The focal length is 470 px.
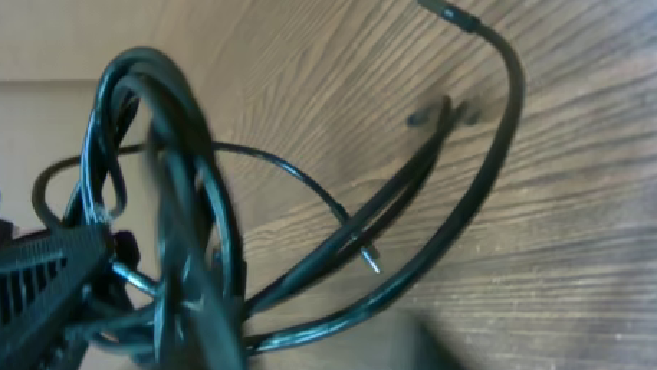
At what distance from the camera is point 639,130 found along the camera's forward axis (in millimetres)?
193

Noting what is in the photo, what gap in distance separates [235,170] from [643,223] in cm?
43.5

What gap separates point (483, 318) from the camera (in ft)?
0.915

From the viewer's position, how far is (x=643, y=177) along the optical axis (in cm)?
19.5

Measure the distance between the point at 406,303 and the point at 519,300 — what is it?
95 mm

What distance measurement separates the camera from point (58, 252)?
0.530 feet

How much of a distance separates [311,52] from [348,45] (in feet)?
0.167

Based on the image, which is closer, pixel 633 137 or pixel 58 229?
pixel 58 229

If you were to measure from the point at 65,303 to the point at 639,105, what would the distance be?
229 mm

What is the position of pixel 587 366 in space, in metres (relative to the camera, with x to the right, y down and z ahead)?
(0.125, 0.087, 0.231)

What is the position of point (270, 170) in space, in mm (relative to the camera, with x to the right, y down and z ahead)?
(-59, -15, 476)

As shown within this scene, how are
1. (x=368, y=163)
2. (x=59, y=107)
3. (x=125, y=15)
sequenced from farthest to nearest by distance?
(x=59, y=107), (x=125, y=15), (x=368, y=163)

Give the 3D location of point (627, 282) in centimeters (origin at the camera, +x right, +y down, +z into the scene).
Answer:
(13.1, 4.3, 20.8)

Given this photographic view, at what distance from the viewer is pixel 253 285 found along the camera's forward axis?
0.562 meters

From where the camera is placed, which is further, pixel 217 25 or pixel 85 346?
pixel 217 25

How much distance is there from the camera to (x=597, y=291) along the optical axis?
0.220 metres

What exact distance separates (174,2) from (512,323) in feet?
1.984

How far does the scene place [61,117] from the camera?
0.896 metres

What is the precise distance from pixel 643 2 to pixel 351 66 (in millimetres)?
193

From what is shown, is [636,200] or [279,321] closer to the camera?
[636,200]

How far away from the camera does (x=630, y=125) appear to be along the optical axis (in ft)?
0.641

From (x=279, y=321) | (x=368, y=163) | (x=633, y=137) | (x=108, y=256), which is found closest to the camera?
(x=108, y=256)

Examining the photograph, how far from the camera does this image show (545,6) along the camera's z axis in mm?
215
